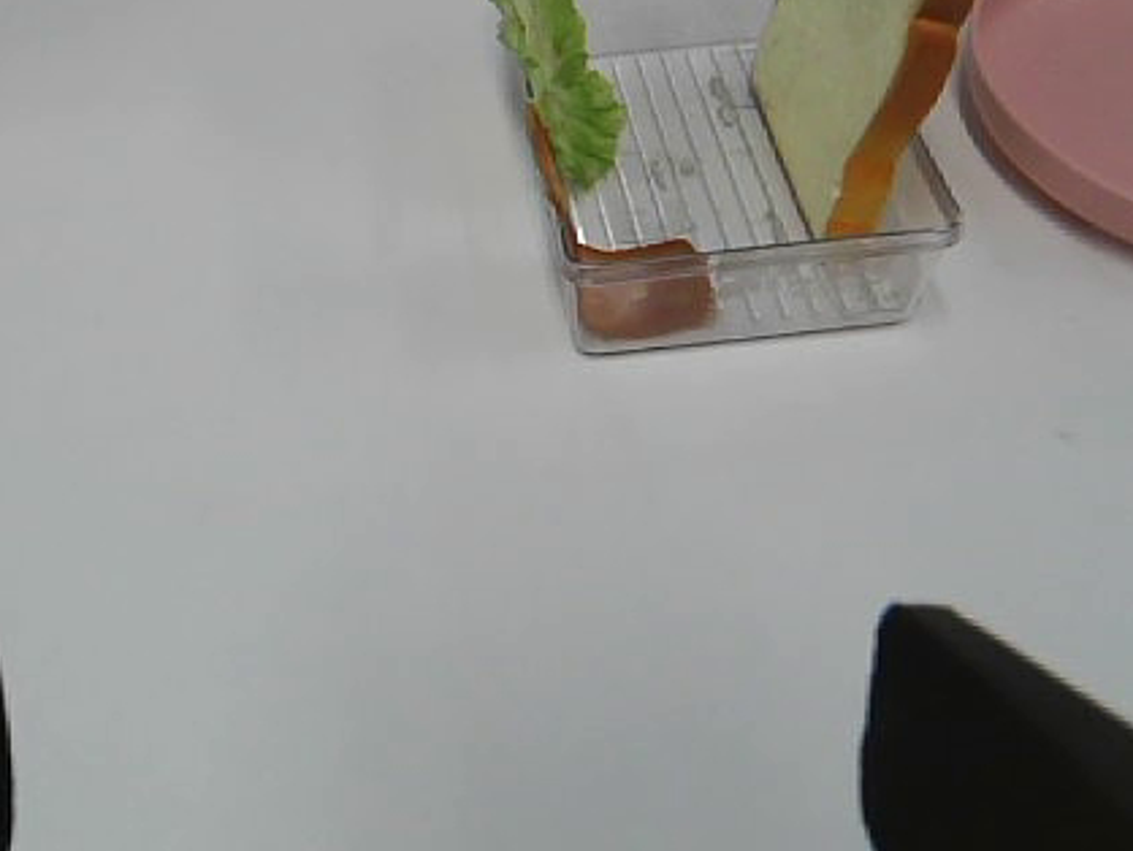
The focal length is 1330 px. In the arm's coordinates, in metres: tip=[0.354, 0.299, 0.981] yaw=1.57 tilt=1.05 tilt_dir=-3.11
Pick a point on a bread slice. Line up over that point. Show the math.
Bread slice: at (855, 52)
Spot straight below the gripper: below the image
Offset right in the image ≈ 0.146 m
Offset up in the image ≈ 0.327 m
Image right, in the arm's axes = (cos(yaw), sin(yaw)) = (cos(1.57), sin(1.57)) = (0.001, 1.000)
Image up, in the arm's axes = (-sin(yaw), cos(yaw)) = (-1.000, 0.001)
Move = offset right × image right + offset up × image up = 0.146 × (0.001, 1.000) + 0.327 × (-1.000, 0.001) = (-0.327, 0.146) m
Target = tip + move = (0.354, 0.299) + (-0.327, 0.146) = (0.027, 0.445) m
Distance to move = √((-0.327)² + 0.146²) = 0.358 m
Lined up before the move (within 0.02 m)? 0.358 ≥ 0.02, so no
